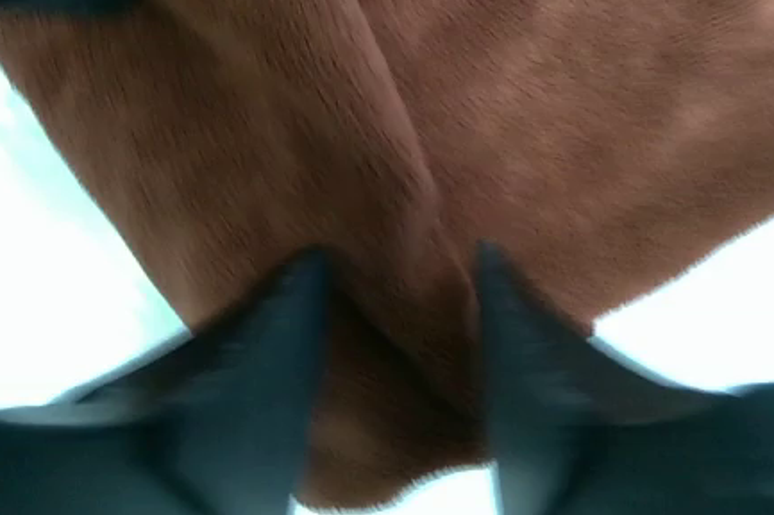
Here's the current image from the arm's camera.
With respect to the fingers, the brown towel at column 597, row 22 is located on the right.
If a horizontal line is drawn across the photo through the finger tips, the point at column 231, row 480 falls below it.
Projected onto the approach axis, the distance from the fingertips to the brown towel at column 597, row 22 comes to 5.3 cm.
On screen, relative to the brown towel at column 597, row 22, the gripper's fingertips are lower.
